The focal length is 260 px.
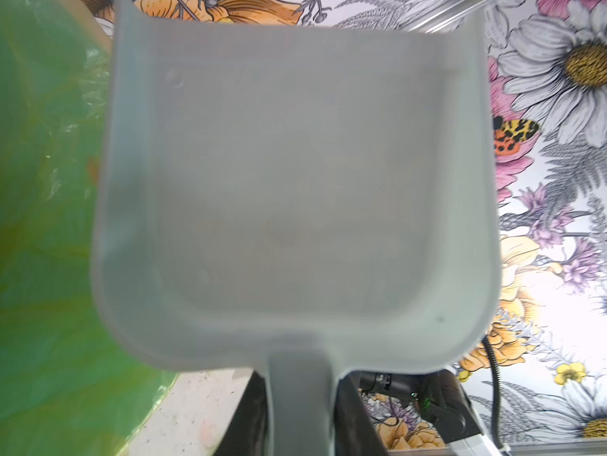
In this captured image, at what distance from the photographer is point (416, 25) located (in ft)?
1.77

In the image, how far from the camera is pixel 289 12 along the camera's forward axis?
36.6cm

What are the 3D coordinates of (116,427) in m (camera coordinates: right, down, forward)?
(-0.080, 0.079, 0.115)

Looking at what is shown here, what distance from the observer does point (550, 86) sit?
551 mm

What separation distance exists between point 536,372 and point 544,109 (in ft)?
1.97

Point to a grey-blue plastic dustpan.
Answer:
(291, 189)

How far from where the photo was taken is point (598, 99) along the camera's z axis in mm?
536

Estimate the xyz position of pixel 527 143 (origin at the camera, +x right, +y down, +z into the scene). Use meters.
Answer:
(0.495, -0.174, 0.587)

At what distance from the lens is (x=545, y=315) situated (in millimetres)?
659

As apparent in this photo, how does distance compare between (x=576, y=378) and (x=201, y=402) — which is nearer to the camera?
(x=201, y=402)

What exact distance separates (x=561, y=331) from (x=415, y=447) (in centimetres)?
51.4

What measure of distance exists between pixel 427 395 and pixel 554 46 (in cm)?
67.2

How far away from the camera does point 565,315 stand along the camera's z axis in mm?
648

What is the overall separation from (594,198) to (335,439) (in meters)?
0.81

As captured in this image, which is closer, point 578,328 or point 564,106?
point 564,106

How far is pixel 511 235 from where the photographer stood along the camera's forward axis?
63.9 centimetres

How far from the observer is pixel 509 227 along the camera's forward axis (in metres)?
0.64

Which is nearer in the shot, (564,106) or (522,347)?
(564,106)
